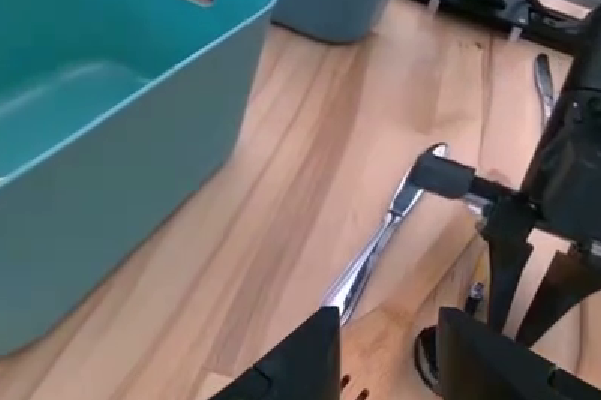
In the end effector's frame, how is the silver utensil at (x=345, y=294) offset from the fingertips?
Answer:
Left 12 mm; down 73 mm; forward 174 mm.
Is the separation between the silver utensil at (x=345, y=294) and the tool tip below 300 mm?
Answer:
Yes.
